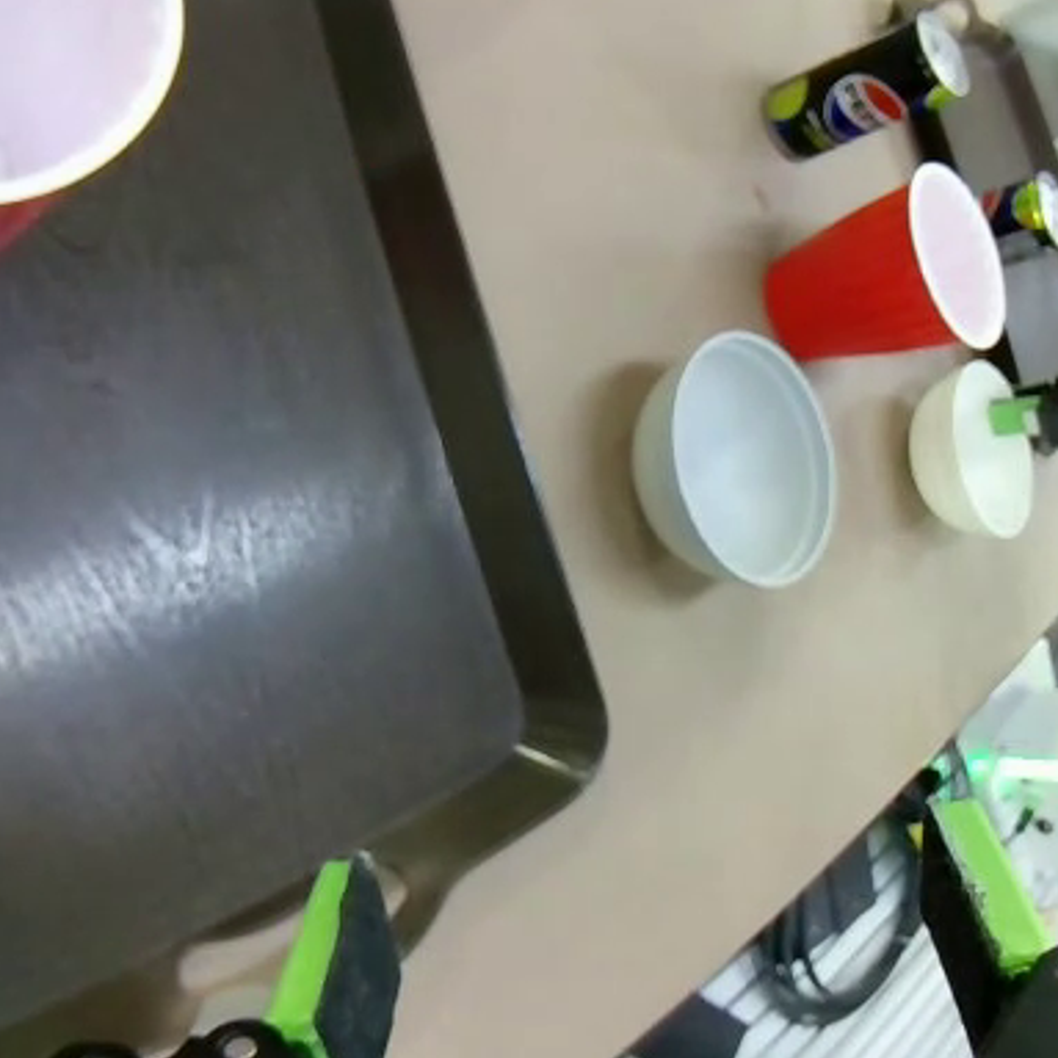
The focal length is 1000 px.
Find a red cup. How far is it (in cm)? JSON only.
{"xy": [904, 272], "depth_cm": 44.9}
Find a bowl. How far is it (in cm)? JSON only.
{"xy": [733, 451], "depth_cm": 47.4}
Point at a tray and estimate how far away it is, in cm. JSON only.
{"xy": [150, 581], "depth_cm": 29.7}
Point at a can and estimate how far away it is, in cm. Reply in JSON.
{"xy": [904, 70], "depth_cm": 50.9}
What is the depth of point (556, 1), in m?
0.47
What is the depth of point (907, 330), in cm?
47.3
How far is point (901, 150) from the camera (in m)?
0.68
